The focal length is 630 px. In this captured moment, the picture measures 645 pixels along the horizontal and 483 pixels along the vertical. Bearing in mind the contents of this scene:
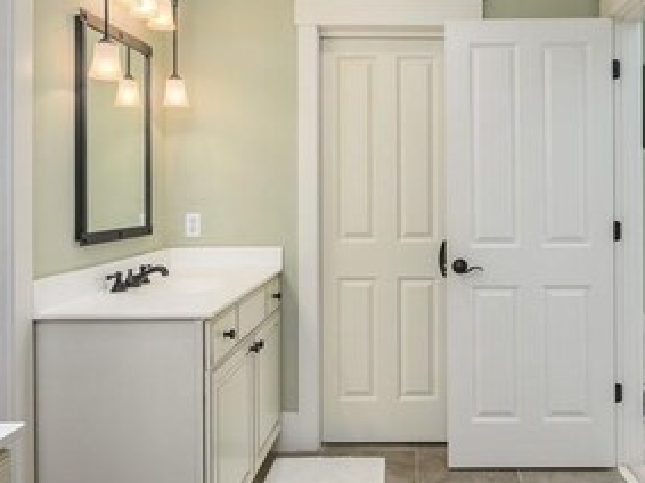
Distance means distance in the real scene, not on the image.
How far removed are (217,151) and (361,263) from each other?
908 mm

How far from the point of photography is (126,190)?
2744mm

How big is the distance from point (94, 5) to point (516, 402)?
2.41 m

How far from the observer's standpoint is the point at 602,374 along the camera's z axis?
109 inches

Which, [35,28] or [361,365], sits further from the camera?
[361,365]

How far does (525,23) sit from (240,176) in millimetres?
1550

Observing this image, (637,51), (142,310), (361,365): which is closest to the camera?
(142,310)

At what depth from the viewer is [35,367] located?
7.08 feet

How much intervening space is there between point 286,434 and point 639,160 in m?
2.13

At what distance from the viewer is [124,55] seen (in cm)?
265

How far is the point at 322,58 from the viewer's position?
3145mm

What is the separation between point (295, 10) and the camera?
3054 millimetres

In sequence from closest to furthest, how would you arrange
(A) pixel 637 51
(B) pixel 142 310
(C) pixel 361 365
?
1. (B) pixel 142 310
2. (A) pixel 637 51
3. (C) pixel 361 365

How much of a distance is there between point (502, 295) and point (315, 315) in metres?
0.92

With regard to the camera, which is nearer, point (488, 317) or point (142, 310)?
point (142, 310)

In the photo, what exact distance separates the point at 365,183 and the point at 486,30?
0.96 meters

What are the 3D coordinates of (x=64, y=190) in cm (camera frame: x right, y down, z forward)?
(-87, -19, 232)

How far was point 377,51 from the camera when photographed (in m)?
3.12

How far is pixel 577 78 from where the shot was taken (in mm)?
2674

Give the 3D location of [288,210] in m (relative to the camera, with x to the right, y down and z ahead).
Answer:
(-0.15, -0.16, 3.16)

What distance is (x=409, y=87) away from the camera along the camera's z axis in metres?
3.12

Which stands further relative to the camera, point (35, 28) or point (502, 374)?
point (502, 374)

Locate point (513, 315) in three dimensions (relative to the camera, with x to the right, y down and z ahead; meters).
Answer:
(0.89, 0.33, 2.81)
